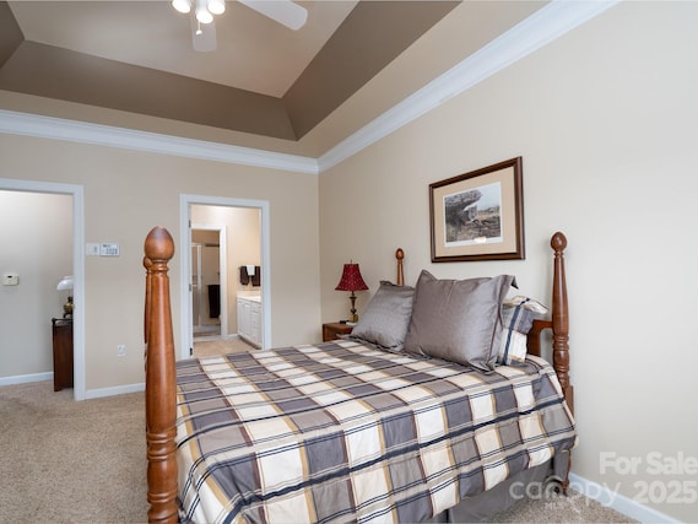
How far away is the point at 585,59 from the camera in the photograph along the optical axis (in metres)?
1.94

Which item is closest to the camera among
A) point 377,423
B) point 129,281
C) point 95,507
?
point 377,423

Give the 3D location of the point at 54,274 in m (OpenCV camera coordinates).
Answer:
(-3.46, 0.14, 4.04)

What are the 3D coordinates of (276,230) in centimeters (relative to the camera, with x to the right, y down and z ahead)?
(-90, -39, 439)

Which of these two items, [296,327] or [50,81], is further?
[296,327]

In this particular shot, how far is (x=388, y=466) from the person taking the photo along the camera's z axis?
1.27 meters

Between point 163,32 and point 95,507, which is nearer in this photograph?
point 95,507

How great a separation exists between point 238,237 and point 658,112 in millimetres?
5929

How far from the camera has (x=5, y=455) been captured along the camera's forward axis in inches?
89.2

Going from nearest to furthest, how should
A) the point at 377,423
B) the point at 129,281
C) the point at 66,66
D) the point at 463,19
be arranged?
the point at 377,423
the point at 463,19
the point at 66,66
the point at 129,281

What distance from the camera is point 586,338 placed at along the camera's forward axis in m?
1.96

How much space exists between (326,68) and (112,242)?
2678 millimetres

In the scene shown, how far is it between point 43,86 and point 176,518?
134 inches

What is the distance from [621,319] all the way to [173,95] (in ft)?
11.8

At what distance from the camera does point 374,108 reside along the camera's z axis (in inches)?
125

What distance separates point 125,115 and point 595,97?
3.65 meters

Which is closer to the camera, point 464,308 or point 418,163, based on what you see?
point 464,308

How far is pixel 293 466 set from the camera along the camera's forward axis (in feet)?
3.59

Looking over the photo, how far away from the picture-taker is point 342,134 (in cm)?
375

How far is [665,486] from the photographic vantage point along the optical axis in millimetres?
1678

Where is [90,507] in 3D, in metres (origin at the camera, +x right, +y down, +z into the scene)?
(-1.34, 1.27, 1.79)

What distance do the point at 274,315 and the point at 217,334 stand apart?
121 inches

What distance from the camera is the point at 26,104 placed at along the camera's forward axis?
2.96 m
